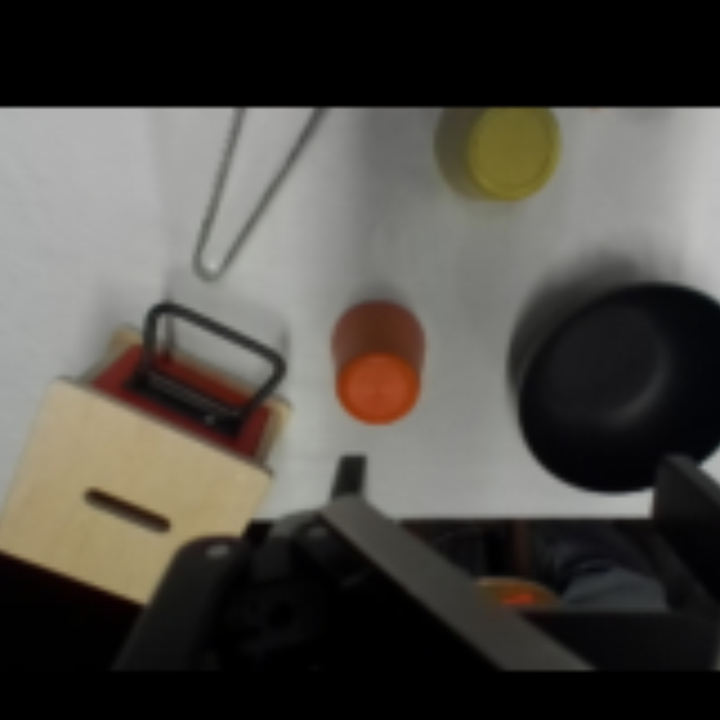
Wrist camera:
excess range of the spot at pixel x=605, y=167 relative to the yellow cup at x=498, y=149 ... 3.2 inches
the orange cup at x=377, y=364 z-depth ... 14.7 inches
measured distance the orange cup at x=377, y=364 to the yellow cup at x=498, y=149 ... 6.0 inches
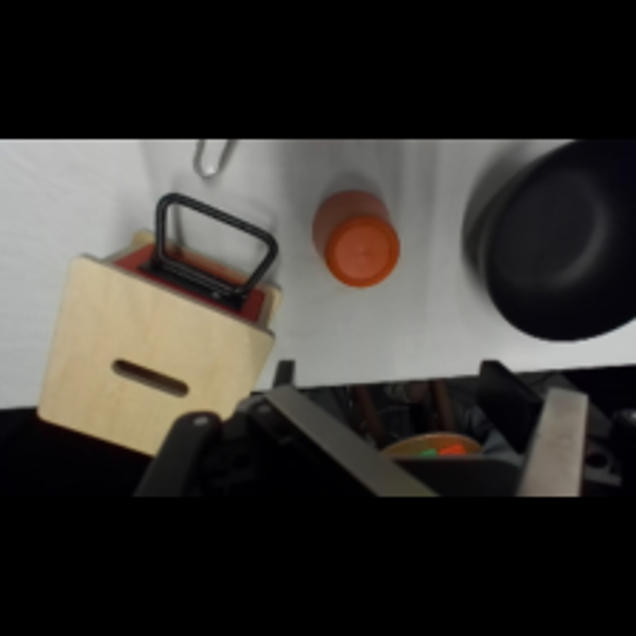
excess range of the black bowl at x=560, y=256 relative to the orange cup at x=356, y=239 ... 3.4 inches
the spot at pixel x=146, y=268 z-depth ... 11.0 inches
measured distance the orange cup at x=356, y=239 to the black bowl at x=560, y=256 ... 9.2 inches
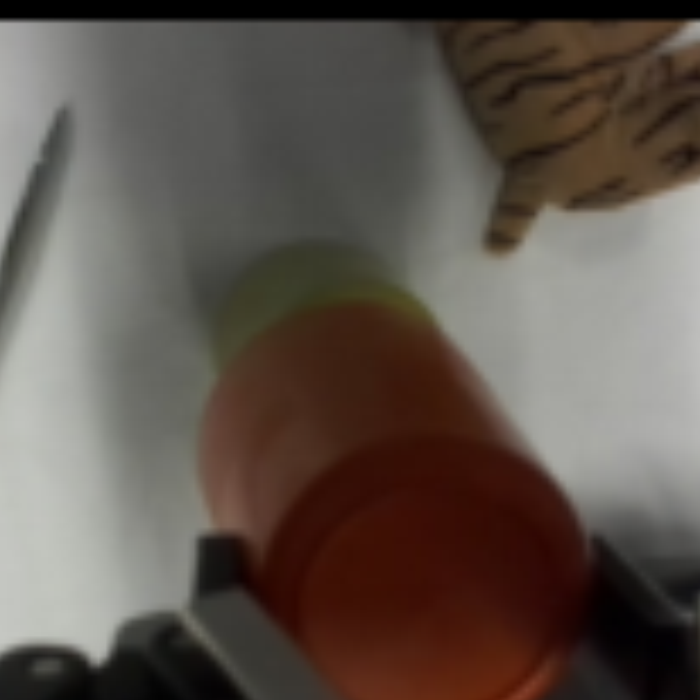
the spot at pixel x=37, y=78 z-depth ... 11.4 inches
measured distance the spot at pixel x=533, y=234 to the orange cup at x=390, y=506 ... 8.7 inches
